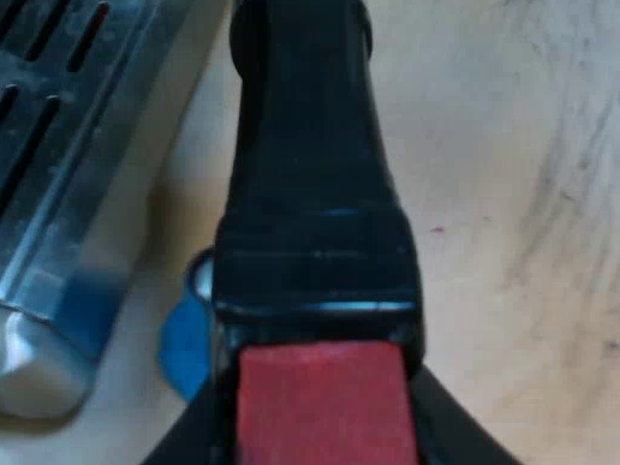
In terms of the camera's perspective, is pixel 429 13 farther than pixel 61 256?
Yes

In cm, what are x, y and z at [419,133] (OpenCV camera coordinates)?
(5.1, -4.5, 33.9)

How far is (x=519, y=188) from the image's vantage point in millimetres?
330

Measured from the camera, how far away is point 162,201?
30.6 cm

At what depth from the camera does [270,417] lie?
83mm

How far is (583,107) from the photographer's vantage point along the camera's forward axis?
1.169 ft

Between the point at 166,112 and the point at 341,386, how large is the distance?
8.68 inches

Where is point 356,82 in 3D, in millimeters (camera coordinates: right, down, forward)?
(7, -24, 119)

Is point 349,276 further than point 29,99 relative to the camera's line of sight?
No

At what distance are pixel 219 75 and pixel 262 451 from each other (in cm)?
28.1

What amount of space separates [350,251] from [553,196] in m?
0.257

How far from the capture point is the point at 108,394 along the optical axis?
0.869ft

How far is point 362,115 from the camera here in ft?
0.370

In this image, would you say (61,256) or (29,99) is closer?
(61,256)

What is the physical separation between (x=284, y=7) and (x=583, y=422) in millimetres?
215

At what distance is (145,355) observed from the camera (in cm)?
27.4

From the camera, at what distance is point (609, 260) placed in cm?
31.6

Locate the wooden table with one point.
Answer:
(522, 189)
